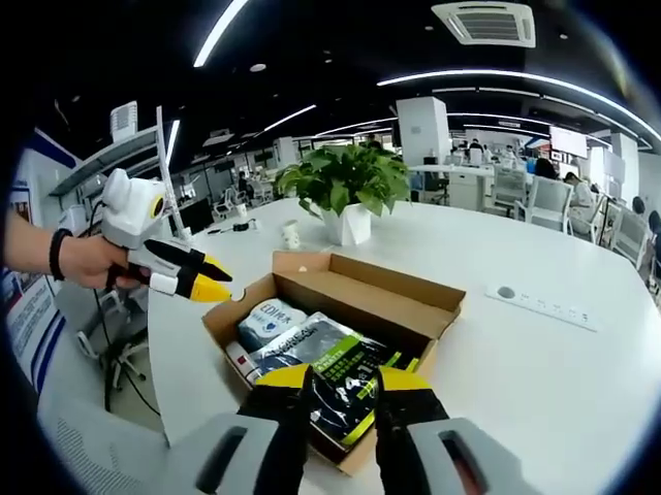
Could you estimate how far the pouch at [333, 361] is from the camera, in centimetres? Answer: Approximately 22.1 cm.
What depth would a depth sensor at the camera report for the box at [222, 317], in centimetres? Answer: Approximately 30.9 cm.
what's the gap in depth from the tissue pack at [266, 320] to pixel [425, 281]
Answer in centimetres. Answer: Approximately 5.5 cm.
Could you estimate how far pixel [256, 241] is from the camera, in centimetres? Answer: Approximately 82.6 cm.
